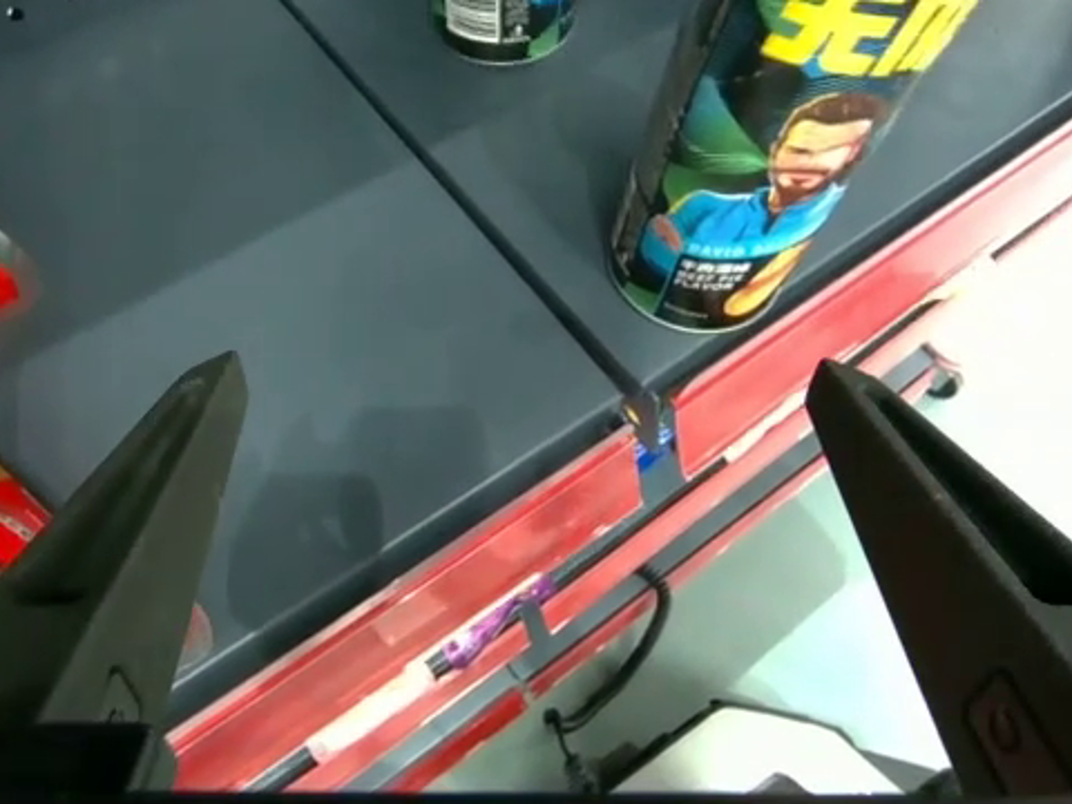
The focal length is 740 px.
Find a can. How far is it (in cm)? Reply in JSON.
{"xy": [793, 70], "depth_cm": 17.3}
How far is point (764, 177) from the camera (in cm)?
20.3
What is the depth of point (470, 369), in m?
0.264
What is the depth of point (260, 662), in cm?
22.1
